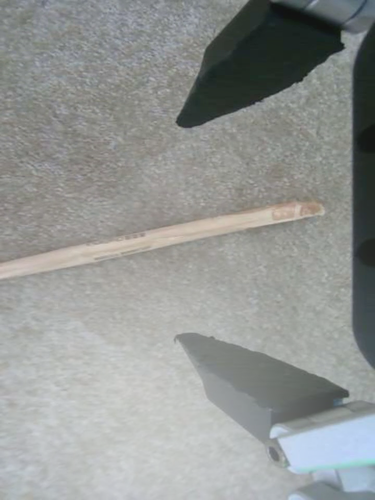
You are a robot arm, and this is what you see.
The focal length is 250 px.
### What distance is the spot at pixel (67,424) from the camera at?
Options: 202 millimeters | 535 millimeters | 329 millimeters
202 millimeters

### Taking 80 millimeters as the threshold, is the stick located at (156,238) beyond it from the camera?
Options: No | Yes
Yes

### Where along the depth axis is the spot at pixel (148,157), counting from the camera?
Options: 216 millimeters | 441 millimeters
216 millimeters

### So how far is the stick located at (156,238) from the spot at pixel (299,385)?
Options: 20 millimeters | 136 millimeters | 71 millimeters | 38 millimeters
136 millimeters

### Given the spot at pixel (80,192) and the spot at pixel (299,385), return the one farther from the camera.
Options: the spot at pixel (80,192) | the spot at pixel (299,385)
the spot at pixel (80,192)

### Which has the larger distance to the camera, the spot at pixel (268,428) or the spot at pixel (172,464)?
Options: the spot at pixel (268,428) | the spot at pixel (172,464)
the spot at pixel (172,464)

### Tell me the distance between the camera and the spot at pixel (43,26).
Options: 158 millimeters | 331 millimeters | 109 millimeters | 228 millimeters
228 millimeters

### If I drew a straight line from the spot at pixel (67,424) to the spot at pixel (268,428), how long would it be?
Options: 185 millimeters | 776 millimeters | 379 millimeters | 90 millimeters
185 millimeters

